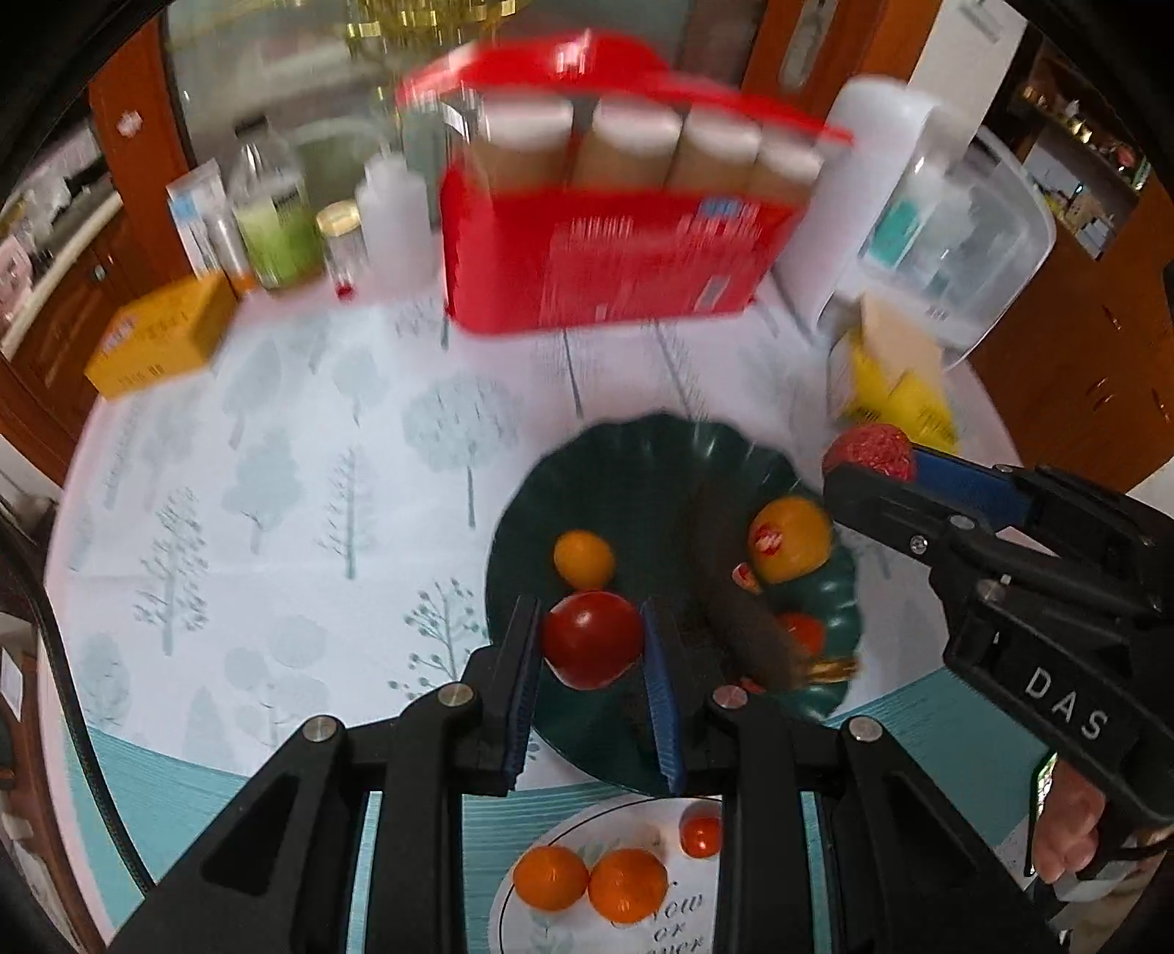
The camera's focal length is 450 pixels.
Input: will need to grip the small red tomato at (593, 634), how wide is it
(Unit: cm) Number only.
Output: 2.7
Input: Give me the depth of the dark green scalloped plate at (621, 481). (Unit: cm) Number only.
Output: 29.5
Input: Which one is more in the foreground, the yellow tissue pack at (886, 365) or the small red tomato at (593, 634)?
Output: small red tomato
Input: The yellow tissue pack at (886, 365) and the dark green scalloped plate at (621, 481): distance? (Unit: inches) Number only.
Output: 10.0
